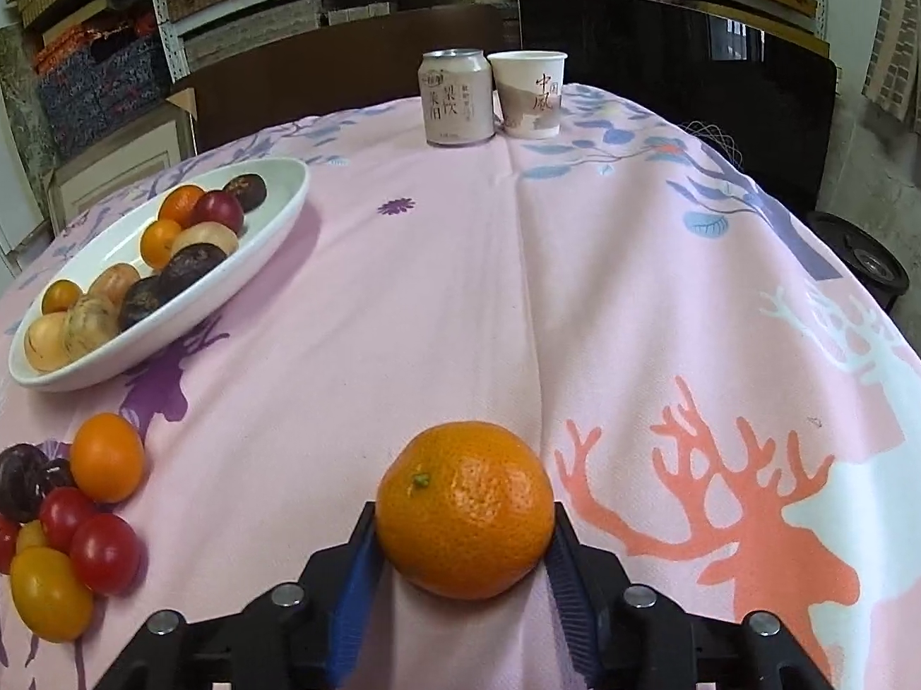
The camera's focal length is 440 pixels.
<question>Along the viewing direction, how far away is the paper cup at (x=530, y=96)? Answer in centimeters.</question>
<answer>~31.0cm.</answer>
<question>Say which is more distant from the camera: the mandarin at (x=467, y=509) or the drink can at (x=456, y=99).</question>
<answer>The drink can.</answer>
<question>Does the mandarin at (x=467, y=509) surpass 6.1cm in width?</question>
<answer>Nope.</answer>
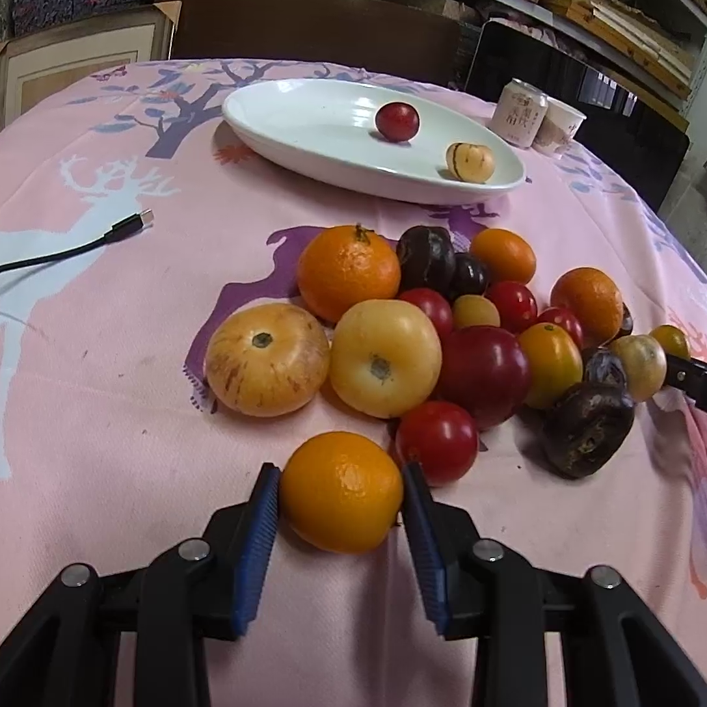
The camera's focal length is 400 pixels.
<question>Along the viewing direction, how far away is the red fruit at (x=397, y=121)? Answer in centimeters.</question>
<answer>~29.2cm.</answer>
<question>Say which is more distant from the camera: the yellow fruit at (x=467, y=160) or the small orange at (x=341, y=502).</question>
<answer>The yellow fruit.</answer>
<question>Does the small orange at (x=341, y=502) surpass 1.7cm in width?</question>
<answer>Yep.</answer>
